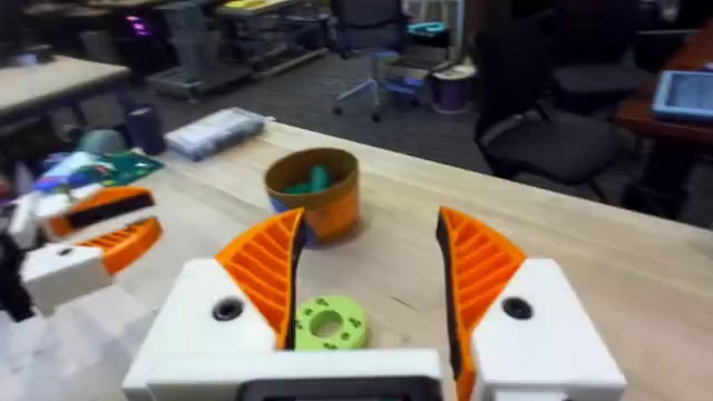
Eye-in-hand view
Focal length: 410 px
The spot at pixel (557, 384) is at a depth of 4in.
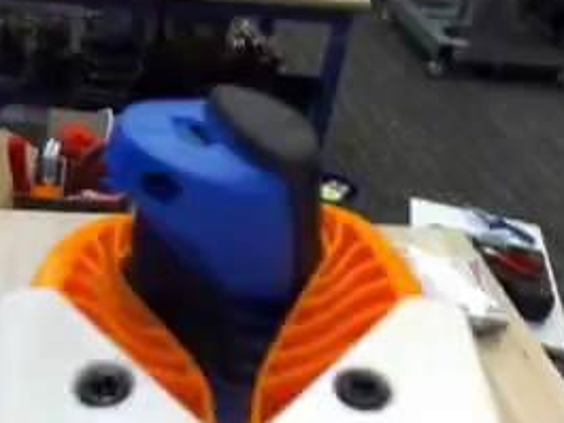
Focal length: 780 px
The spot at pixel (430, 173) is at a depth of 128in.
